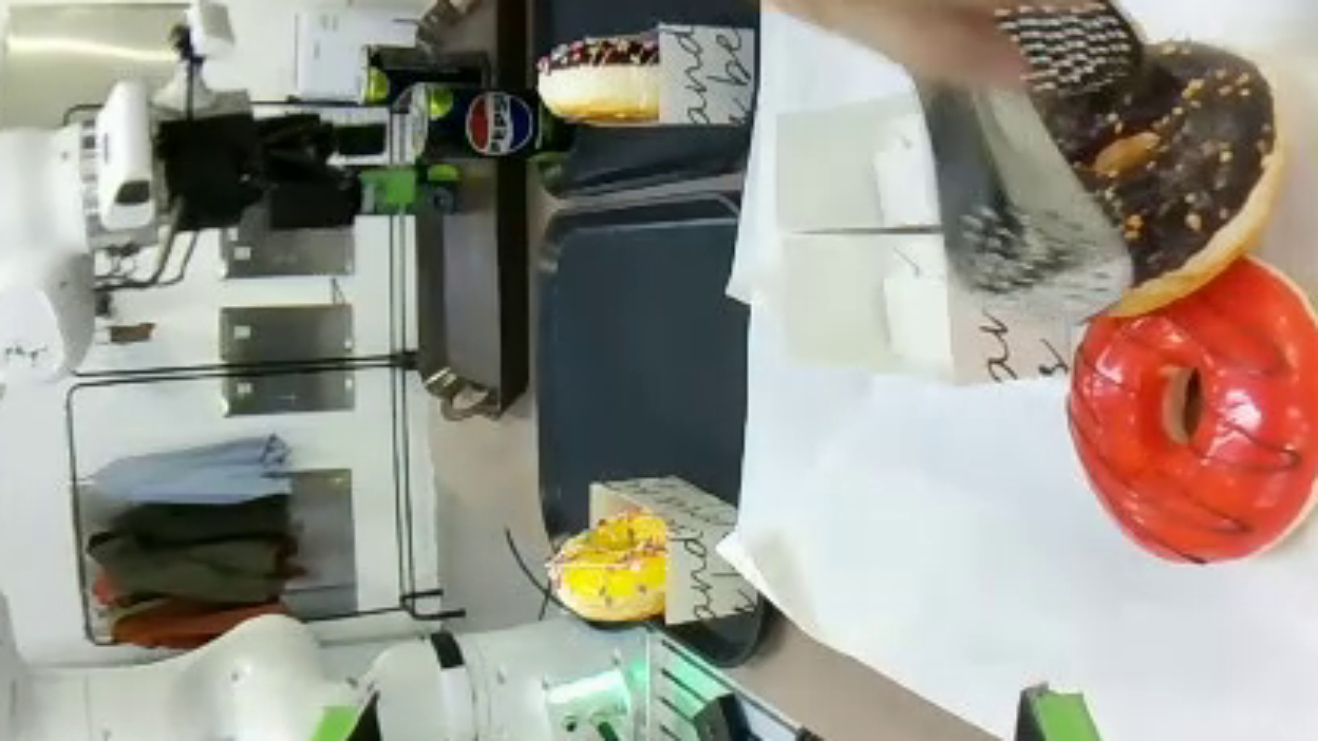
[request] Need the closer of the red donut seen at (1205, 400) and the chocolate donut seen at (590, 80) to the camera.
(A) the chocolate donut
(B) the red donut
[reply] (B)
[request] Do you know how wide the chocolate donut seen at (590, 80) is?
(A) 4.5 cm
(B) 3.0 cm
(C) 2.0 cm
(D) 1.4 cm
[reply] (A)
